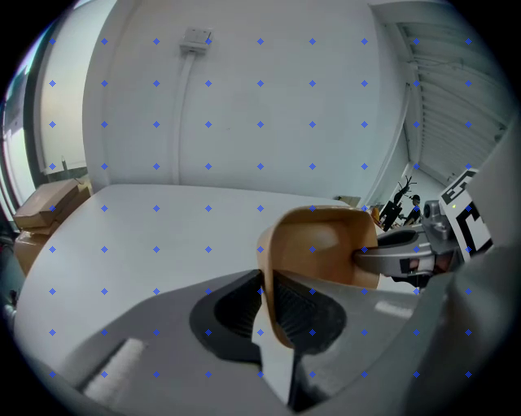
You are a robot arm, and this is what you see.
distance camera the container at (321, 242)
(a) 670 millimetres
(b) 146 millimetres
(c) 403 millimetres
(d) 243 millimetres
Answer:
(b)
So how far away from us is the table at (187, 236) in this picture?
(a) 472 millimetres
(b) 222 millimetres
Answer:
(b)
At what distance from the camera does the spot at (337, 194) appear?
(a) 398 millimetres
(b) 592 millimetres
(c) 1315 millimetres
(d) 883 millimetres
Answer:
(d)
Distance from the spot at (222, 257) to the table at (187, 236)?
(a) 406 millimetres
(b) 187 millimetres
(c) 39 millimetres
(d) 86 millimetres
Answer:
(d)
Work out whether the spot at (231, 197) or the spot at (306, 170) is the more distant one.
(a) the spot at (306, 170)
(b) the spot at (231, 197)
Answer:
(a)
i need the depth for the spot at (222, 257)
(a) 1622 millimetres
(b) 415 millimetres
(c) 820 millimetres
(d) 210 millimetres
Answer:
(d)
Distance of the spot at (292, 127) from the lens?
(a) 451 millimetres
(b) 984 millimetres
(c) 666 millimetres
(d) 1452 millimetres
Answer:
(a)
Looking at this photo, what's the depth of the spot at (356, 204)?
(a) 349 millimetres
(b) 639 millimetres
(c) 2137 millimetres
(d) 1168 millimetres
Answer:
(d)
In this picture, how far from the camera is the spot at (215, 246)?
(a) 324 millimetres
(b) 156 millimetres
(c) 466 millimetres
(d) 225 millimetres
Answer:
(d)
